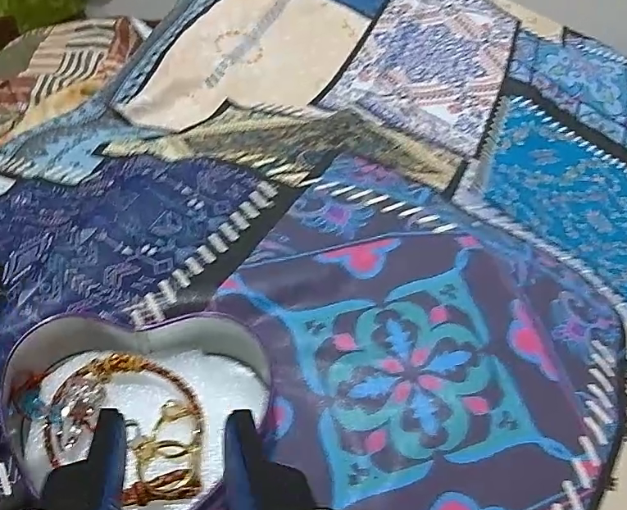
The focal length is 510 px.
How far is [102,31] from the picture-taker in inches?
35.24

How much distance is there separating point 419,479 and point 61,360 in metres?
0.149

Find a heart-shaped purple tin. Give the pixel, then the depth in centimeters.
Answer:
(249, 350), 18.3 centimeters

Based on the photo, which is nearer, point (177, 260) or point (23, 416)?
point (23, 416)

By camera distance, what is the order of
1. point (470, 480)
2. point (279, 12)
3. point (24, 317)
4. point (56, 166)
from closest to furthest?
point (470, 480) → point (24, 317) → point (56, 166) → point (279, 12)

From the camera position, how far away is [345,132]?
37.2cm

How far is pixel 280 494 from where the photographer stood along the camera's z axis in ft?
0.285

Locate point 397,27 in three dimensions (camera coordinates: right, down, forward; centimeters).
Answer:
(11.9, -27.8, 58.2)

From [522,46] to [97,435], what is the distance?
2.107ft

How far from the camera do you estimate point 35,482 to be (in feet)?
0.454

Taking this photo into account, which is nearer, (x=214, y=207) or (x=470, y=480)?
(x=470, y=480)

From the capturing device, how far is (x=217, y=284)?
0.227 meters

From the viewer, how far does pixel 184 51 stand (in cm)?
49.7

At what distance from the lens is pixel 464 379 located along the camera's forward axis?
204 millimetres

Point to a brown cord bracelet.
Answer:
(176, 382)

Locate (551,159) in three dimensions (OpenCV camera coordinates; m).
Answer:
(0.256, -0.101, 0.487)

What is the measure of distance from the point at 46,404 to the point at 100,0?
1.780m

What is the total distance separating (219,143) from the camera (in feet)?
1.271

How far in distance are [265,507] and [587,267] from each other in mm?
308

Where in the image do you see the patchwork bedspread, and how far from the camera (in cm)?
(471, 267), 24.6 cm
